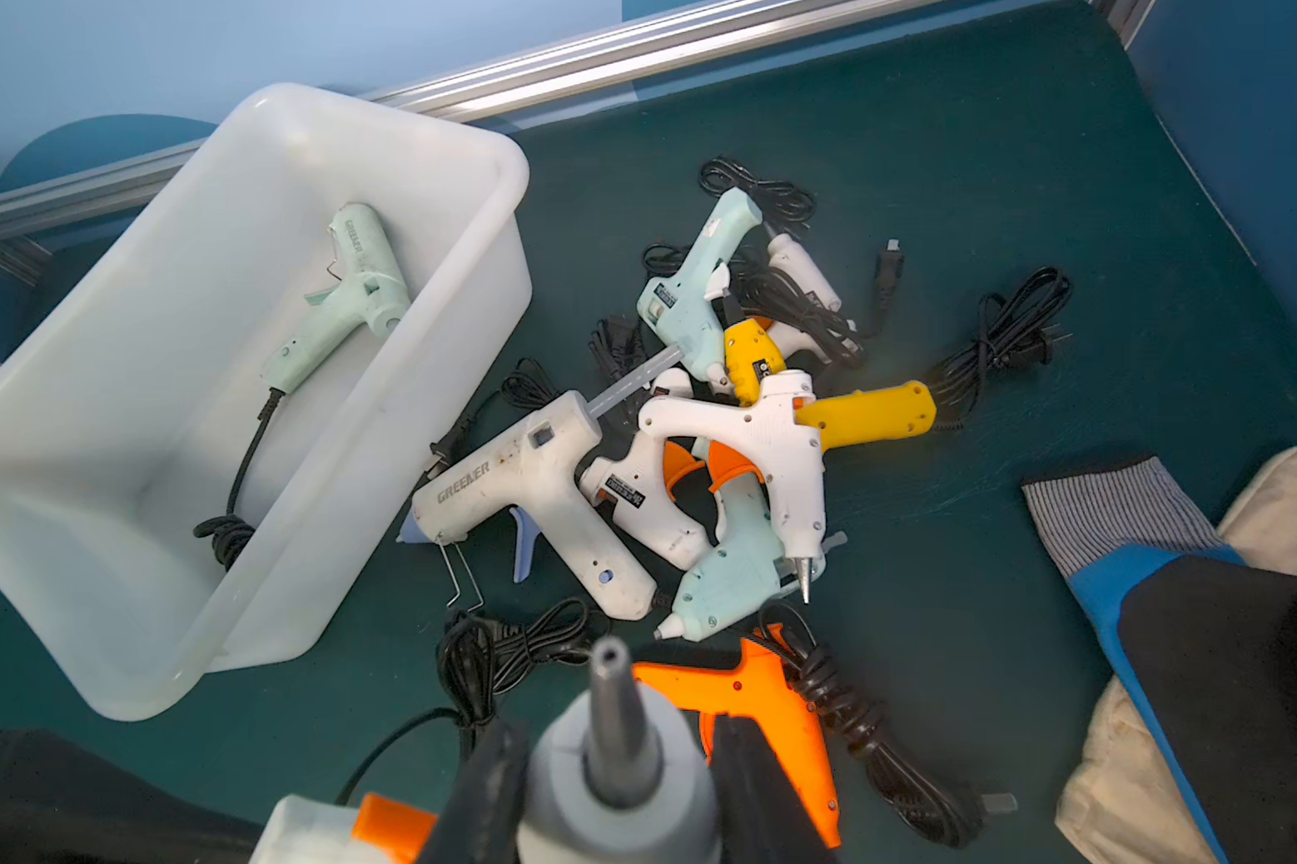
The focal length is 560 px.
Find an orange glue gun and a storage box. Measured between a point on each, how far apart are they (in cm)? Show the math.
Orange glue gun: pixel (746, 692), depth ≈ 32.4 cm
Storage box: pixel (75, 470), depth ≈ 45.5 cm
Gap in the image plane ≈ 52.5 cm
Depth gap = 45.5 - 32.4 = 13.1 cm
Straight-line distance = sqrt(gap in the image plane^2 + depth gap^2) = sqrt(52.5^2 + 13.1^2) = 54.1 cm
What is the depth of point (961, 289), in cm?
41.1
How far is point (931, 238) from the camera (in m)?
0.433
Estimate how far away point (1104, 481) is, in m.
0.327
